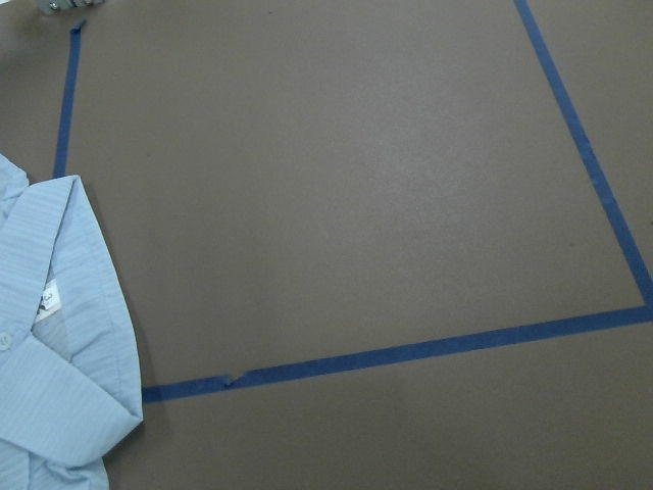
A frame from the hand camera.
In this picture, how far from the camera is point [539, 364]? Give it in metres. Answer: About 0.281 m
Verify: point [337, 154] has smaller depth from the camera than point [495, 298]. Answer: No
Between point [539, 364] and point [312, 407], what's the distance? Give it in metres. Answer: About 0.137 m
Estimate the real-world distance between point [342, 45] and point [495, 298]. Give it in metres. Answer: About 0.248 m
